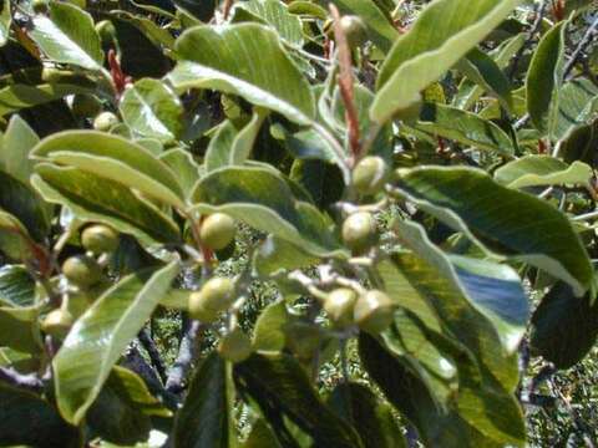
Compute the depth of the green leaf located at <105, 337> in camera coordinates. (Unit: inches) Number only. 18.0
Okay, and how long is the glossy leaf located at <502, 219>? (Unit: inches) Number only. 2.7
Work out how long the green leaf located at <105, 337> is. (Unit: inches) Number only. 2.3
